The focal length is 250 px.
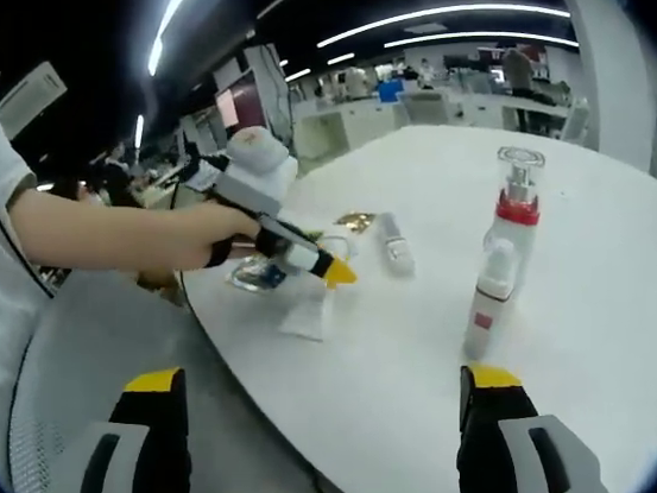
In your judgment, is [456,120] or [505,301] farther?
[456,120]

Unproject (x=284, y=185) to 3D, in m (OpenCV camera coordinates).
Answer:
(-0.042, -0.059, 0.238)

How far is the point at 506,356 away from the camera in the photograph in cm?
17.8

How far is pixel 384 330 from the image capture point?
251mm

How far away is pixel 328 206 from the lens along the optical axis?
1.783 feet

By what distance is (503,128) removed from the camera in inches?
65.37

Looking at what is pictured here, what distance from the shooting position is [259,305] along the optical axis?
33.8cm

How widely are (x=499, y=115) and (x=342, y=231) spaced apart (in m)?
2.207

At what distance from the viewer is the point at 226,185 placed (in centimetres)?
21.5

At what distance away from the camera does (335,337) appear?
0.262 metres

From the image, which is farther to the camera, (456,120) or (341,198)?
(456,120)

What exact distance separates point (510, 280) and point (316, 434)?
19.9 cm

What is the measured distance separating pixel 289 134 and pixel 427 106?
1545 millimetres

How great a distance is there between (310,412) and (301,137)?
12.108ft

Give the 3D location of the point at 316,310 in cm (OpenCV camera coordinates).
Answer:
(-1.5, 7.9, 30.3)

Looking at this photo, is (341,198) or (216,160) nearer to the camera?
(216,160)

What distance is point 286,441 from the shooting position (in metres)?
0.179

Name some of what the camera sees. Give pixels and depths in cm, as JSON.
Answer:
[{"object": "tube", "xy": [397, 251], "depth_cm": 31.4}]
